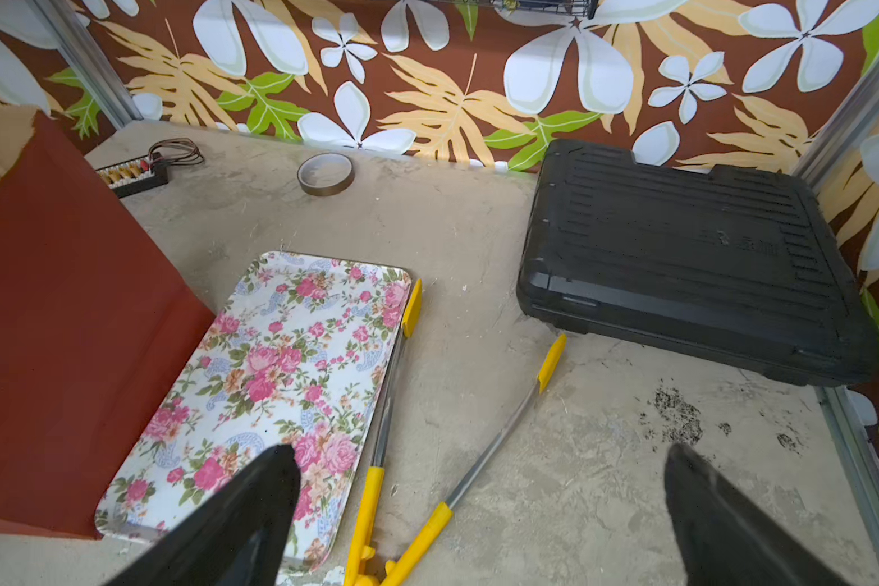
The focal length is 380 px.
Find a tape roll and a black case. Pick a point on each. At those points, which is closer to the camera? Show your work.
Tape roll: at (325, 174), depth: about 62.6 cm
Black case: at (690, 260), depth: about 43.1 cm
Comparison: 43.1 < 62.6
Closer to the camera: black case
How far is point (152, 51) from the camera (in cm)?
65.0
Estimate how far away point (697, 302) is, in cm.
39.6
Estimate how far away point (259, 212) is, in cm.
57.2
